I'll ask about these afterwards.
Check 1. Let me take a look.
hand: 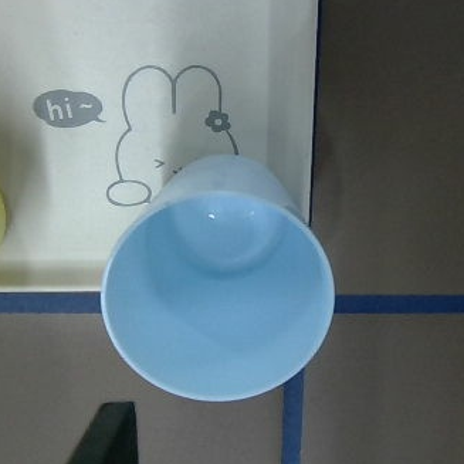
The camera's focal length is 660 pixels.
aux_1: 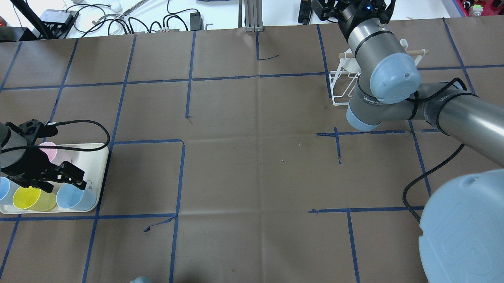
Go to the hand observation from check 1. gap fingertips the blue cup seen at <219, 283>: 5 inches.
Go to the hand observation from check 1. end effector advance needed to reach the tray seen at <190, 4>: 5 inches.
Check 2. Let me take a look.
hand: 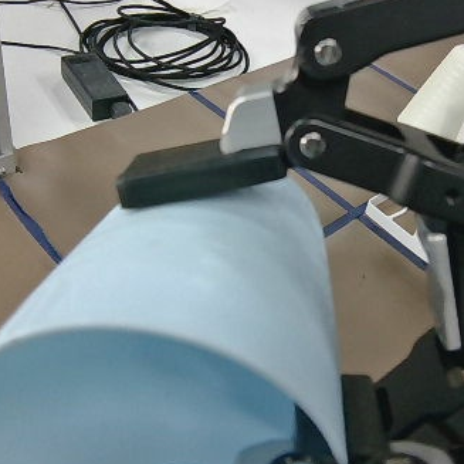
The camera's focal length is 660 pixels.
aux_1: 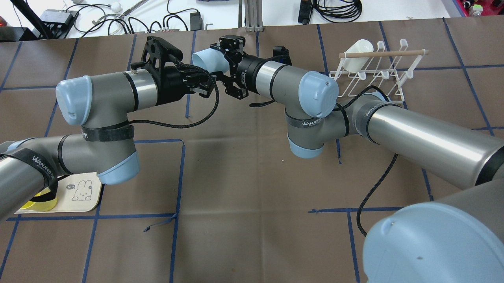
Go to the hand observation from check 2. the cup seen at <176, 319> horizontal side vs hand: Left.
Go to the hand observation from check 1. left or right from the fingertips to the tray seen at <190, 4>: Left.
